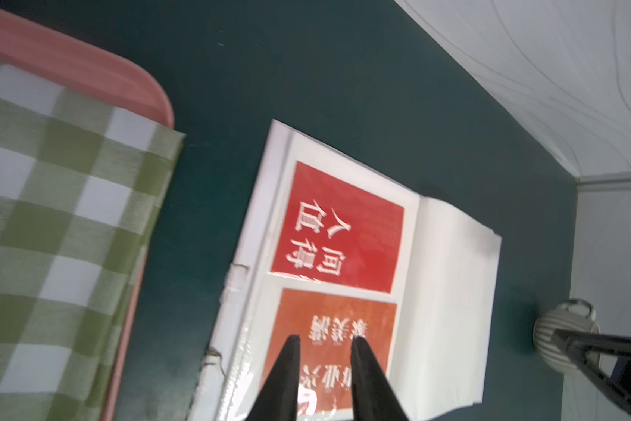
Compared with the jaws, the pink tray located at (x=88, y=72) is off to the left.
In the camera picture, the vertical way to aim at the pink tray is up.
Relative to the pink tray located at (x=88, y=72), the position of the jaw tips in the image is lower.
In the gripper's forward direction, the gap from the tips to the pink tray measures 112 mm.
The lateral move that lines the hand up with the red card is 12 mm to the right.
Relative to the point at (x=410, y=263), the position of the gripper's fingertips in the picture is lower.
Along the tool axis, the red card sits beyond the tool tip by 147 mm.
